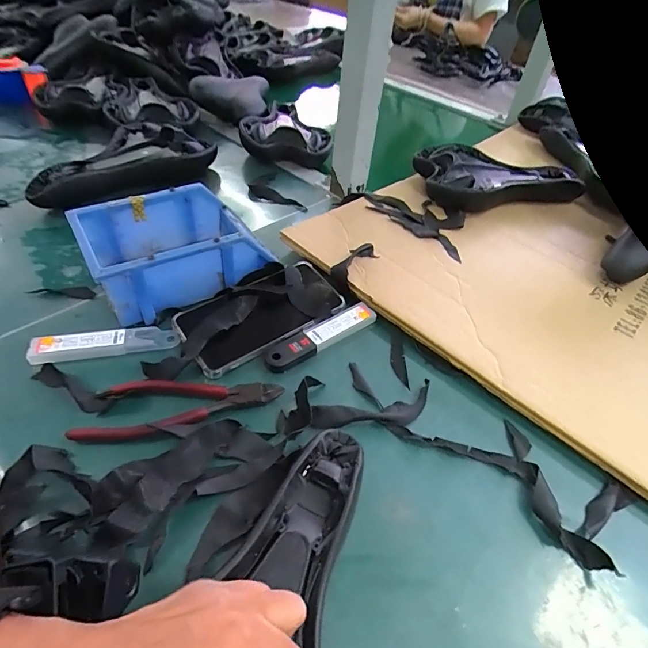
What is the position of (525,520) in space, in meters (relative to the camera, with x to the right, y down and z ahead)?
(0.153, 0.149, 0.316)

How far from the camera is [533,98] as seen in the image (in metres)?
0.879

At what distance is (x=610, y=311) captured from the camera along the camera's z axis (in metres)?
0.485

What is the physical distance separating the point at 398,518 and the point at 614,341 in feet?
1.051

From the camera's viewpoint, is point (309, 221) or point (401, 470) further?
point (309, 221)

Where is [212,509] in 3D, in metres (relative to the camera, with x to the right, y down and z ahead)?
(-0.081, 0.135, 0.303)

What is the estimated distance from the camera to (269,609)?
0.674 ft

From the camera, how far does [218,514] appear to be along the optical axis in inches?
11.83

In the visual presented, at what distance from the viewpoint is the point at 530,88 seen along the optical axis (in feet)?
2.838

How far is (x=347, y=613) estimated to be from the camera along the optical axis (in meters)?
0.266

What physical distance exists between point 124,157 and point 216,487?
52.1 centimetres

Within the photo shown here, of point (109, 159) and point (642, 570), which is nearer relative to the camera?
point (642, 570)

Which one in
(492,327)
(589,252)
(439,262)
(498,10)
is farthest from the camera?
(498,10)

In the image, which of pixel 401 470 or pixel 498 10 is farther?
pixel 498 10

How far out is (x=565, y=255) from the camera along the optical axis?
21.85 inches

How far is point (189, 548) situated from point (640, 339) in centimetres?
48.7

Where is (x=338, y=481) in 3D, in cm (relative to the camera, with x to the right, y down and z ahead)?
(1.0, 10.8, 28.7)

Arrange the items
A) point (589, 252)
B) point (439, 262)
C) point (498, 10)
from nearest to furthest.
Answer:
point (439, 262), point (589, 252), point (498, 10)

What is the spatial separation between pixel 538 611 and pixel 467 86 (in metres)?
1.240

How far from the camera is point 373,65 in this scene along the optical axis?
513mm

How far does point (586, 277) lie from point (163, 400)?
1.688 feet

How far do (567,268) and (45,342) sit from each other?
594 millimetres

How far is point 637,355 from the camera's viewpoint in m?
0.435
